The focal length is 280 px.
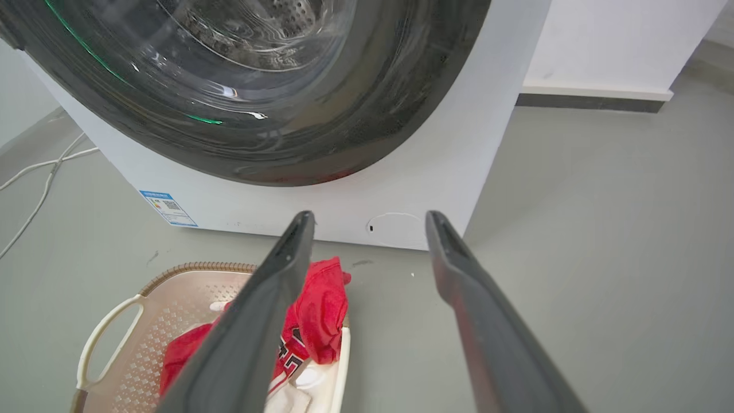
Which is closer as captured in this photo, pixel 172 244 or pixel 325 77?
pixel 325 77

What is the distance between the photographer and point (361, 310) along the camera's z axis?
508mm

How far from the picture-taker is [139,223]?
0.694m

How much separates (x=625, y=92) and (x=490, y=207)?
553mm

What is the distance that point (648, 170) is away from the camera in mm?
666

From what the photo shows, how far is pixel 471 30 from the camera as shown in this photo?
207 millimetres

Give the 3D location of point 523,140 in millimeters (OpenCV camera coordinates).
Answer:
(440, -176, 774)

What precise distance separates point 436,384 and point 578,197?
51.8cm

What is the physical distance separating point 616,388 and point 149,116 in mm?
756

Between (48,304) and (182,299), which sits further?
(48,304)

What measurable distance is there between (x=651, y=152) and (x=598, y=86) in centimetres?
22.3

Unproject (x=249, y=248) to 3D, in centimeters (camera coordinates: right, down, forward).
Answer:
(-24.8, 9.6, 61.3)

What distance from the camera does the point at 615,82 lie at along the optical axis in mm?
741

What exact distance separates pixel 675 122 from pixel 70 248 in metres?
1.655

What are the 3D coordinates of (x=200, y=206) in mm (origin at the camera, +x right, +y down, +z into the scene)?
(-328, 4, 564)

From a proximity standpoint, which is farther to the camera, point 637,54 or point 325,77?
point 637,54

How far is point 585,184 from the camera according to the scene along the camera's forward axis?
0.653 meters

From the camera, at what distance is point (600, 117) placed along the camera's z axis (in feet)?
2.664

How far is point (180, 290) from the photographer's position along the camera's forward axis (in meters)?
0.422

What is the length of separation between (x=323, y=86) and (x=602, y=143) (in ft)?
2.691

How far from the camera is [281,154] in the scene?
360 millimetres

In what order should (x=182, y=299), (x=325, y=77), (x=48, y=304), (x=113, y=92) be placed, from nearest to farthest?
1. (x=325, y=77)
2. (x=113, y=92)
3. (x=182, y=299)
4. (x=48, y=304)

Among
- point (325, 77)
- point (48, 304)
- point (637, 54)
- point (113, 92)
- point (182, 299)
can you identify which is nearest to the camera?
point (325, 77)
